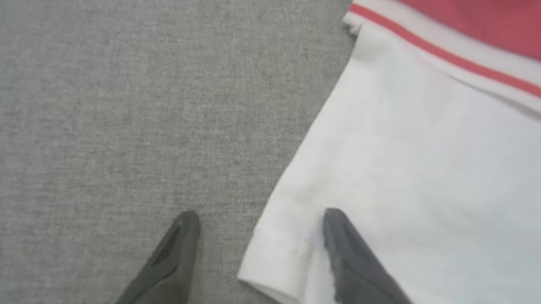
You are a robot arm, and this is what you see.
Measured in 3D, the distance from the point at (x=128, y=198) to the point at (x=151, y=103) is 34 mm.
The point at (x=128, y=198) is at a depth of 96 mm.
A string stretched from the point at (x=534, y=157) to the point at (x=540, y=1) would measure 54 mm.
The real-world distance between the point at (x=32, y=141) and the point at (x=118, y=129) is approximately 27 mm.
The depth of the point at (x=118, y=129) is 106 mm.
